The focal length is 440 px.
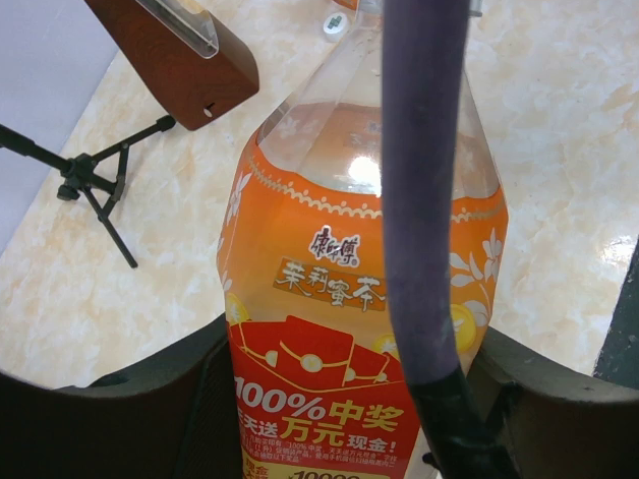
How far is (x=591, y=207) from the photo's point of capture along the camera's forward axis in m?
0.315

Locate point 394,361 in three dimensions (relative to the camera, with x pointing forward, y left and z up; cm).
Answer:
(8.9, -1.5, -2.5)

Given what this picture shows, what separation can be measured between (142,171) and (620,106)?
507mm

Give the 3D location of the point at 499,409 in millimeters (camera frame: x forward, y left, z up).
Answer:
(75, -32, -30)

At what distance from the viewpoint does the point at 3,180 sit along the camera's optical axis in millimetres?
610

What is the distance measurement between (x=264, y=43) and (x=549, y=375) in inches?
21.17

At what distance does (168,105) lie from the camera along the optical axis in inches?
19.69

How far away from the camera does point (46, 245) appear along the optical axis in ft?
1.950

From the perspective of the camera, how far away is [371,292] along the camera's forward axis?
0.277ft

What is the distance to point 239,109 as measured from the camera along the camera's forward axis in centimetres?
51.6

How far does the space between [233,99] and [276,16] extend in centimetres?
12.5

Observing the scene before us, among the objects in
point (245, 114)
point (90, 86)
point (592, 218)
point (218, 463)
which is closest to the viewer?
point (218, 463)

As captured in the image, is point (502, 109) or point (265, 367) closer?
point (265, 367)

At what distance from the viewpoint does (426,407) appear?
0.255 feet

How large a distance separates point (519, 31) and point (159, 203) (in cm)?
41.9

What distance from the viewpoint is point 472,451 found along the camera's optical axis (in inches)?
3.03

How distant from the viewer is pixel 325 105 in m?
0.091

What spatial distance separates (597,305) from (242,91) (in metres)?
0.411

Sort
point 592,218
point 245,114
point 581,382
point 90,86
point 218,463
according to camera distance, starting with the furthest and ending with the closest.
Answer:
point 90,86 → point 245,114 → point 592,218 → point 218,463 → point 581,382

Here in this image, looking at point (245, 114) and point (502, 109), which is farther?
point (245, 114)

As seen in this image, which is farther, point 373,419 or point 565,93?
point 565,93

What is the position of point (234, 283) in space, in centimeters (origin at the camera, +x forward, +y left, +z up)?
(9.3, 1.8, -0.9)
